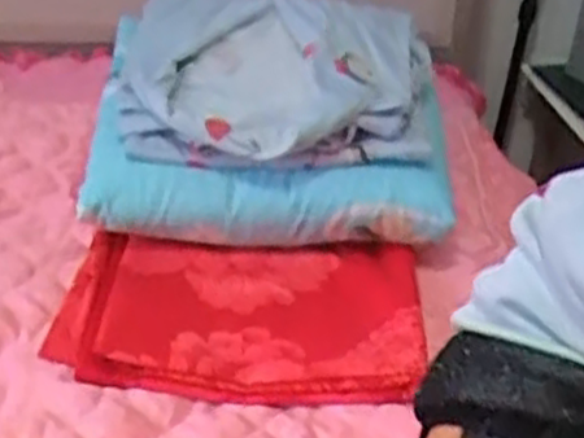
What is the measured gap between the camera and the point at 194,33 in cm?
99.4

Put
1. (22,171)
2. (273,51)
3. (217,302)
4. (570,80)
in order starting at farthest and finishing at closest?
(570,80) → (22,171) → (273,51) → (217,302)

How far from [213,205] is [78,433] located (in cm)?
25.2

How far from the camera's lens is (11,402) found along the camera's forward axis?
2.633 ft

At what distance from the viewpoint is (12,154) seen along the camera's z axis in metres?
1.122

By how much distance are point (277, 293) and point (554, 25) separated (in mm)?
740

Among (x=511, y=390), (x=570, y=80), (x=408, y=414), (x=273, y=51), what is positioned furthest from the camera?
(x=570, y=80)

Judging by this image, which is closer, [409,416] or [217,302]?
[409,416]

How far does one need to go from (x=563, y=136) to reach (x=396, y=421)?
2.372 ft

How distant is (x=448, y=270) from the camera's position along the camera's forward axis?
0.940m

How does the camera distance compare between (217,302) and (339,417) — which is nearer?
(339,417)

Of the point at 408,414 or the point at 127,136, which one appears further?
the point at 127,136

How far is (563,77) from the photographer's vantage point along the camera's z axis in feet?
4.549

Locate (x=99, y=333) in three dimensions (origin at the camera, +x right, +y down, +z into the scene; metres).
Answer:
(-0.160, 0.095, 0.819)

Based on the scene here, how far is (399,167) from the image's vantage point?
910 millimetres

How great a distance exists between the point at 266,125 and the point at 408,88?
0.141 m

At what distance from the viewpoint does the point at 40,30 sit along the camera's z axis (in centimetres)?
134.7

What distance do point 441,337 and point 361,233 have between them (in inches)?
5.67

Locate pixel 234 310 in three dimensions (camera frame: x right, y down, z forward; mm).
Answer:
(-51, 81, 881)

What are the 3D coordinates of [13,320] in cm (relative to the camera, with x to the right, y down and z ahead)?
(-25.1, 9.2, 89.0)

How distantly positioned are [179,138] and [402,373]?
12.22 inches

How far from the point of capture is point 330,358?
0.829m

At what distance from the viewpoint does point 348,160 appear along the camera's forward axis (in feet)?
2.992
